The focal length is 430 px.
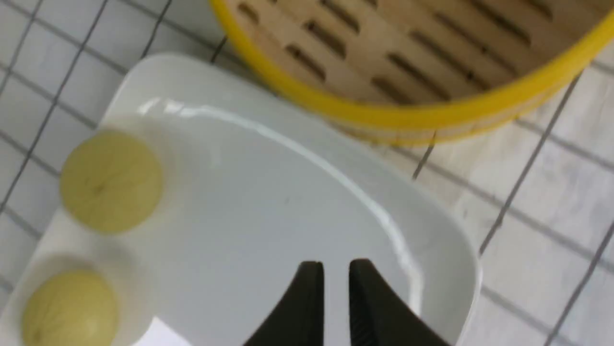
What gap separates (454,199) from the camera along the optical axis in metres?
0.244

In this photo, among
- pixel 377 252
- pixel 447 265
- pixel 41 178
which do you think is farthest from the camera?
pixel 41 178

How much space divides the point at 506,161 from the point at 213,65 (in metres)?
0.190

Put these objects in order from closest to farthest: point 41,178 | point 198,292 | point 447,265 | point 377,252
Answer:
point 447,265 → point 377,252 → point 198,292 → point 41,178

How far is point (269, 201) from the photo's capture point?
0.259 metres

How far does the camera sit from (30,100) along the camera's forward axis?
0.324 meters

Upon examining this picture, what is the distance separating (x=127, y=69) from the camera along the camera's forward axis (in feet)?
1.000

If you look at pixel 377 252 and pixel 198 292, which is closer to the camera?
pixel 377 252

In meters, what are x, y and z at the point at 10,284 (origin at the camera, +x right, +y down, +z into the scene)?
(-0.218, 0.074, 0.311)

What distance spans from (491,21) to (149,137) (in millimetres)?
209

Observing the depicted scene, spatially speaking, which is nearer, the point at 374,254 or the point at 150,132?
the point at 374,254

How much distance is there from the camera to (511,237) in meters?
0.235

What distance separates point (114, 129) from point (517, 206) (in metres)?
0.238

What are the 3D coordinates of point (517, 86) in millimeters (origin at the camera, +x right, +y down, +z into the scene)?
(82, -38, 177)

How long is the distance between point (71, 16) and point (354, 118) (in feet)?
0.832

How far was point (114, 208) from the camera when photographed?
24.1 cm

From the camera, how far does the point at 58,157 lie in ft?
1.025

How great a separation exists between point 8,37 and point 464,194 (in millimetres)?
354

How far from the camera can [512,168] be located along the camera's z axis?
0.238 metres

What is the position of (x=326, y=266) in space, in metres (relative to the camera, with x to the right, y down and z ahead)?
(0.006, 0.049, 0.248)

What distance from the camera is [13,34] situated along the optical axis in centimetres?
33.4

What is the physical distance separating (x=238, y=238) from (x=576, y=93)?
8.05 inches

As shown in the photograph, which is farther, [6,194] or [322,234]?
[6,194]
